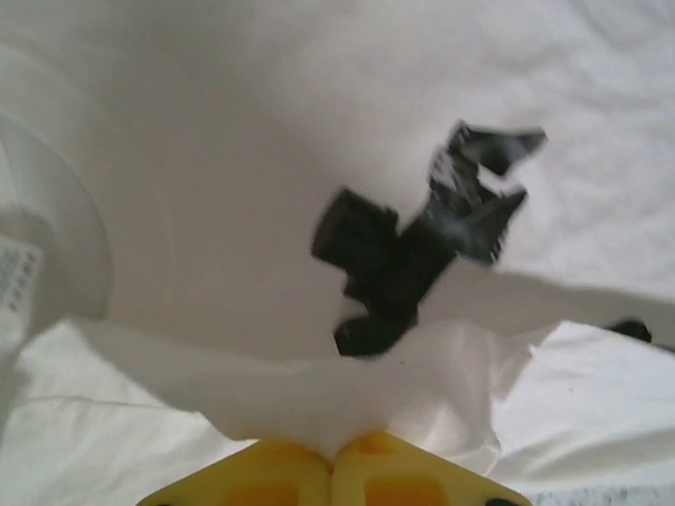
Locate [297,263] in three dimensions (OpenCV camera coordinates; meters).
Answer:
(-0.019, 0.005, 0.241)

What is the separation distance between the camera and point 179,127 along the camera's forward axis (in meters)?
0.207

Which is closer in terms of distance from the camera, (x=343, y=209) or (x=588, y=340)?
(x=343, y=209)

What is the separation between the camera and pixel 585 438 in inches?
13.16

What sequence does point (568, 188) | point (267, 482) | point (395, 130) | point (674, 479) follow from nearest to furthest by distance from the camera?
point (267, 482), point (395, 130), point (568, 188), point (674, 479)

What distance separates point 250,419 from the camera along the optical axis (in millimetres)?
82

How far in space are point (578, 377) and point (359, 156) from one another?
189 millimetres

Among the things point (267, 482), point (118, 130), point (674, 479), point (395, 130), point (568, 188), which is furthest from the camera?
point (674, 479)

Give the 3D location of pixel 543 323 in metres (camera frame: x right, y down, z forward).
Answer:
(0.125, 0.043, 0.306)

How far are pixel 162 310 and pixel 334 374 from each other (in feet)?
0.531

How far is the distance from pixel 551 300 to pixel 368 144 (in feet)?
0.504

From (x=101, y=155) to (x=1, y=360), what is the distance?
0.098 meters

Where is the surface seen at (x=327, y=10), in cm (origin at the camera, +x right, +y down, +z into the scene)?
(-0.5, -10.4, 21.6)

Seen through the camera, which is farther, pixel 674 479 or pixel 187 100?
pixel 674 479

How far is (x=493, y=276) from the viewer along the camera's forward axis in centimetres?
28.3

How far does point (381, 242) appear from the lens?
0.819 feet

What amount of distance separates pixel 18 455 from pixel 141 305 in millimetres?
83

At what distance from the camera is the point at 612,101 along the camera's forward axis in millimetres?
281

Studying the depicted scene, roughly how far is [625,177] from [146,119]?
26.6cm

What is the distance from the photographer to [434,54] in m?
0.238

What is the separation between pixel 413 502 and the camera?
0.233 ft

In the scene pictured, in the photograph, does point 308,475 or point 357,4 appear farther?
point 357,4

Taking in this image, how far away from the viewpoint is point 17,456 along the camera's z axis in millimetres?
209
